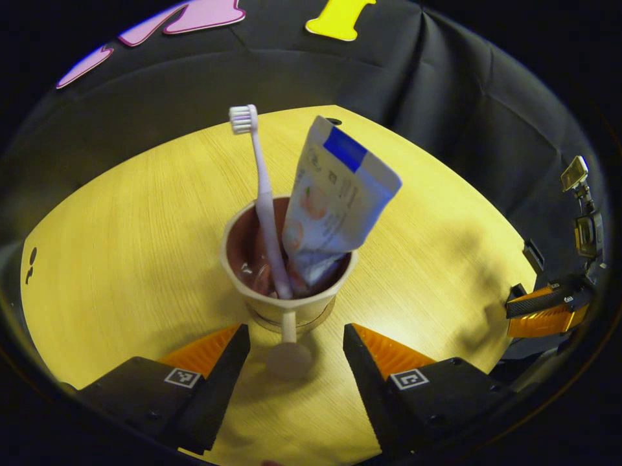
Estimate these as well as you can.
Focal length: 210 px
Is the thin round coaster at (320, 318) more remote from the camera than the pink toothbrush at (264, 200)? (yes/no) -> yes
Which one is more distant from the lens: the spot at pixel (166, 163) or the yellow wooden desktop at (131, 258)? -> the spot at pixel (166, 163)
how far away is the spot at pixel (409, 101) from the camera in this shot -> approximately 54.8 centimeters
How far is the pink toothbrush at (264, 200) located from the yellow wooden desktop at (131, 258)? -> approximately 21.2 centimeters
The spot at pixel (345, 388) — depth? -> approximately 14.0 centimeters
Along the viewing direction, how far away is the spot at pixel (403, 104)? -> approximately 57.2 centimeters
